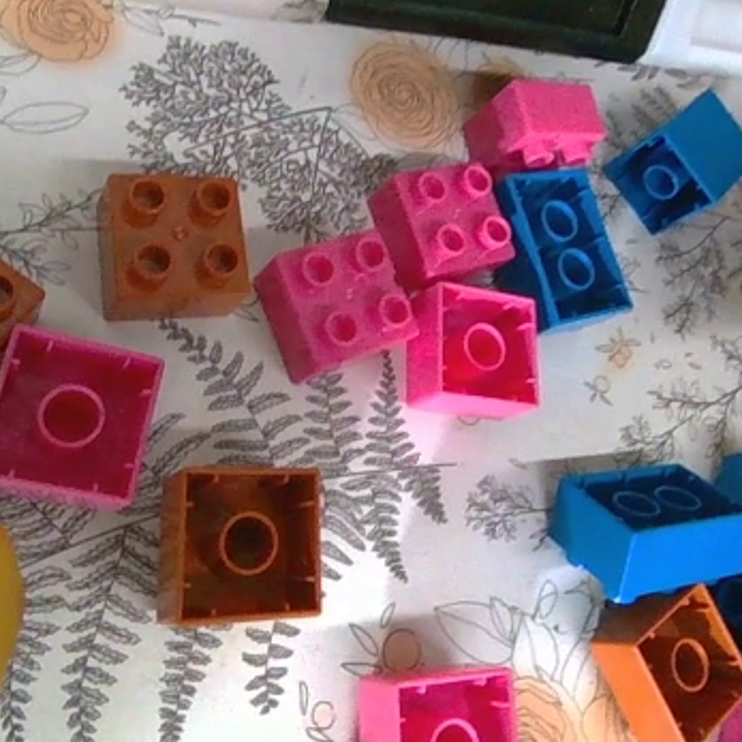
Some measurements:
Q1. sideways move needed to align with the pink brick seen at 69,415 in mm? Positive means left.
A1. 75

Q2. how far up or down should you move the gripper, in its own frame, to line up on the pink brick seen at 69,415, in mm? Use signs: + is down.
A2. 35

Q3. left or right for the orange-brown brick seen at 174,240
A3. left

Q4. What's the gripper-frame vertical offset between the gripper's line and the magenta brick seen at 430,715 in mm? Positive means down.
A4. 105

